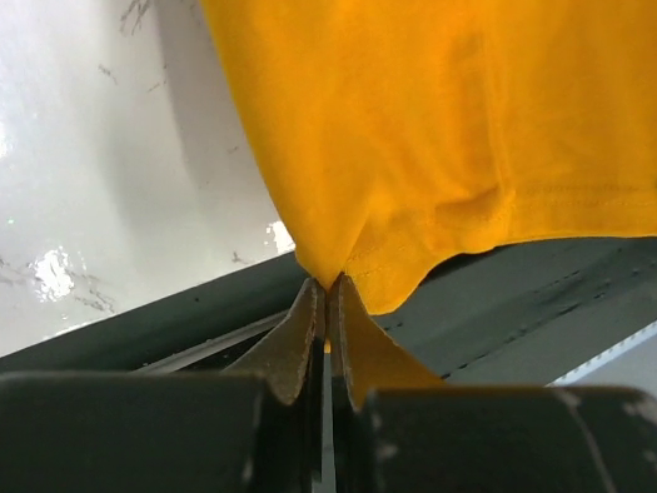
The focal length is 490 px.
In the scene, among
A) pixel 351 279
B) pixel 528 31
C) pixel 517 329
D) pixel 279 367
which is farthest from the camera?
pixel 517 329

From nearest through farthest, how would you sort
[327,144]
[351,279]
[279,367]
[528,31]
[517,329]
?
[279,367] < [351,279] < [327,144] < [528,31] < [517,329]

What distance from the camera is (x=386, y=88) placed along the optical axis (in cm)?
17.3

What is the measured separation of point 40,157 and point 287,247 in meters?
0.090

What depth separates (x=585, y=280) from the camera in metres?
0.289

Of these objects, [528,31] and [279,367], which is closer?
[279,367]

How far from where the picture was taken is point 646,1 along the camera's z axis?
18.5 cm

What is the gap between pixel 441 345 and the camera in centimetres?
25.3

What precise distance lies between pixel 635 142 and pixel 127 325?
21.6 cm

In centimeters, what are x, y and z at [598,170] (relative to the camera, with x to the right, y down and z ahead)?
(11.5, -3.2, 20.6)

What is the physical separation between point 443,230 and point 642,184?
8.9cm

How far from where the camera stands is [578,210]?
0.684 ft

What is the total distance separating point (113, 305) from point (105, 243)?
2.4cm

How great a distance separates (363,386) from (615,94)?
0.188 metres

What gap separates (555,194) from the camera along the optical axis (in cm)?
20.9

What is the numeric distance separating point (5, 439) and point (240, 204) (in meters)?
0.151

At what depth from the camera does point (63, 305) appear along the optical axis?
167 mm

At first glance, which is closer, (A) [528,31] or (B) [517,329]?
(A) [528,31]

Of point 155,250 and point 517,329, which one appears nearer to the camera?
point 155,250

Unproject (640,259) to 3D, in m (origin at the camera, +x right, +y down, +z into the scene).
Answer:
(0.197, 0.008, 0.306)

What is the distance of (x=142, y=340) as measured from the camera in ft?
0.605

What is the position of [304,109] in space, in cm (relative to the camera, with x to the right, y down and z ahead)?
(-0.8, -4.5, 15.9)

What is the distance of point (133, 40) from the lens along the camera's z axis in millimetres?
144
